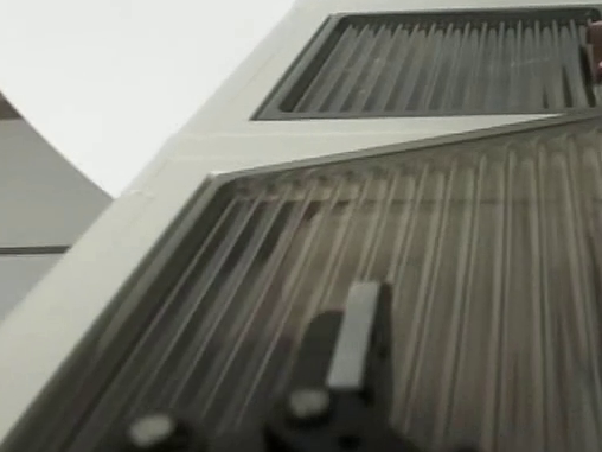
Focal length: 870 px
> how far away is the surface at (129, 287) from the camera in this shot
roughly 12.5 inches
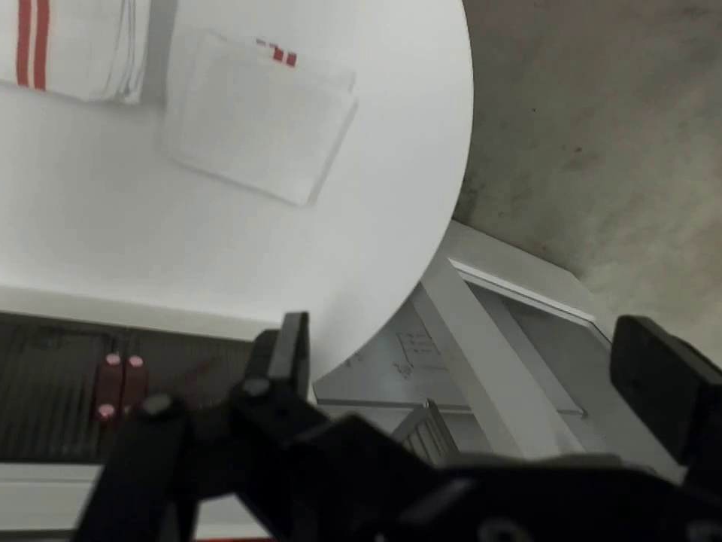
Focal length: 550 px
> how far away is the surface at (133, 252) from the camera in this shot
roughly 26.3 inches
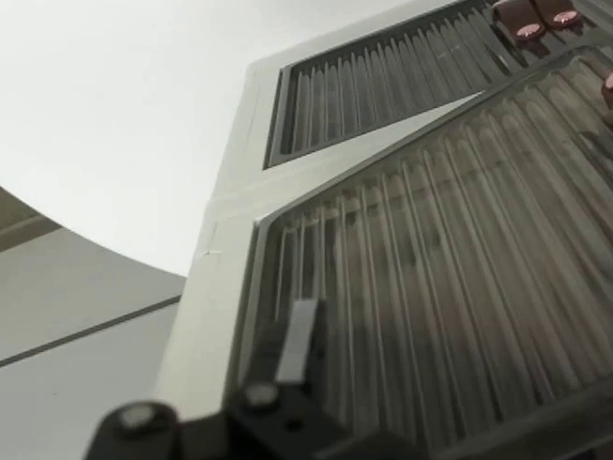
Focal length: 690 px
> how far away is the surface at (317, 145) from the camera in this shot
roughly 16.9 inches
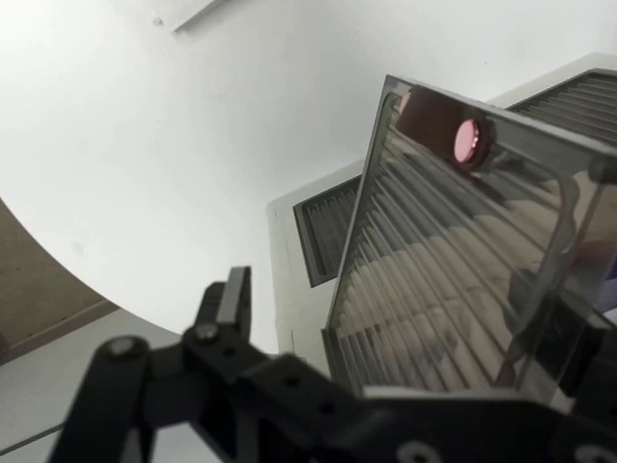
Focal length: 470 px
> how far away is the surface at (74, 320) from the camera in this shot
roughly 61.3 inches
